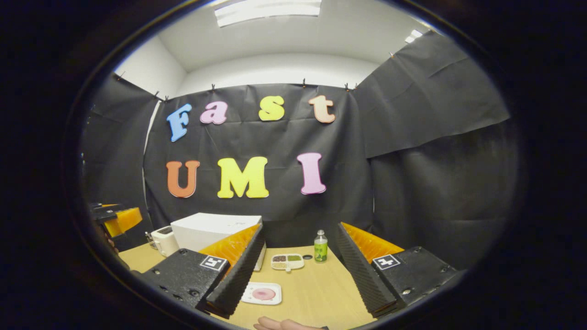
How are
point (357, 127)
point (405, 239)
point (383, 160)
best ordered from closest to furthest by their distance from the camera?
point (405, 239) < point (383, 160) < point (357, 127)

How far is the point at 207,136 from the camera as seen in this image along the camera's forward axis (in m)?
0.956

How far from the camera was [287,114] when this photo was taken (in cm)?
104.4

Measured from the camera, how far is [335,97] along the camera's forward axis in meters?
1.119

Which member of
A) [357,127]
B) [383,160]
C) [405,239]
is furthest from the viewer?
[357,127]

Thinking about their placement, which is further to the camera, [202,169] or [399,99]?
[202,169]

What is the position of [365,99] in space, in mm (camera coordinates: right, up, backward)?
(570, 629, -968)

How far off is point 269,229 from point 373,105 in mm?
1228

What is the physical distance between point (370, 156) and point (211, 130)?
120.0cm

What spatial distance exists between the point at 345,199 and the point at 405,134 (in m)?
0.623

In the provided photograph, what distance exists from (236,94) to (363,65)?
1961 millimetres

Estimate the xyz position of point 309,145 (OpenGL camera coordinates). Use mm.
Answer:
(106, 178, -1012)

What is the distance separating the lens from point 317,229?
2.978ft

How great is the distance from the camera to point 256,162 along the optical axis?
0.969m

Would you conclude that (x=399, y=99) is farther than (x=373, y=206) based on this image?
No

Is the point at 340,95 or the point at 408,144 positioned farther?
the point at 340,95

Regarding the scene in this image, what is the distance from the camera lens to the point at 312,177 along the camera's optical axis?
3.137 ft

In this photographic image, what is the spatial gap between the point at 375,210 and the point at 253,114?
119.3 cm

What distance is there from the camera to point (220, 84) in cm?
105.1

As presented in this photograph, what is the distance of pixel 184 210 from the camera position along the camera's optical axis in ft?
2.688

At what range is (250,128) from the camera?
0.997 metres

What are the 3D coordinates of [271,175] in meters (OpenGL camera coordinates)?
(-0.151, -0.058, -0.960)

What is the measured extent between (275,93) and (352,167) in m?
0.896
